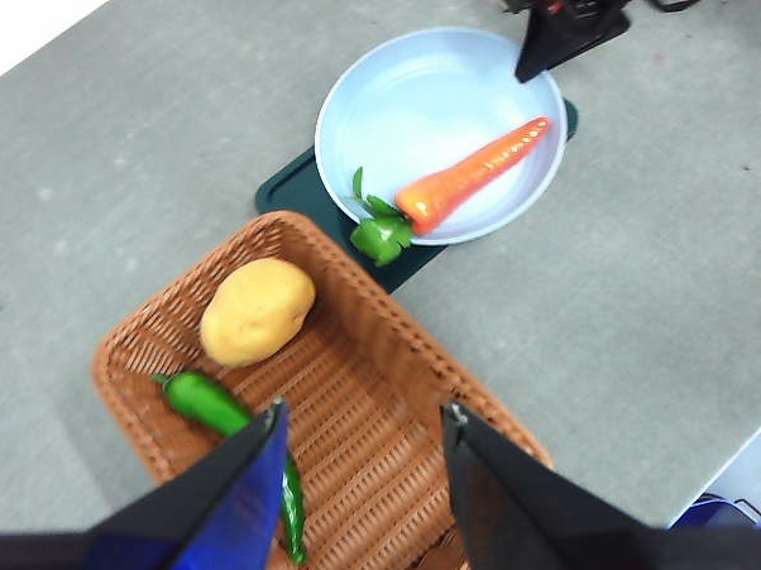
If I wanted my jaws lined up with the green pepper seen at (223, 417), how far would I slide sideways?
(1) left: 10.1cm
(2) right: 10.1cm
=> 1
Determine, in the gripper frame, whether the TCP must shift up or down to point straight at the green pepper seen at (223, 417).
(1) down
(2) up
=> 1
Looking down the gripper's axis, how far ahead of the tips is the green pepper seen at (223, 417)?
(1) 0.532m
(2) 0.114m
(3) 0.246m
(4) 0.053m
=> 3
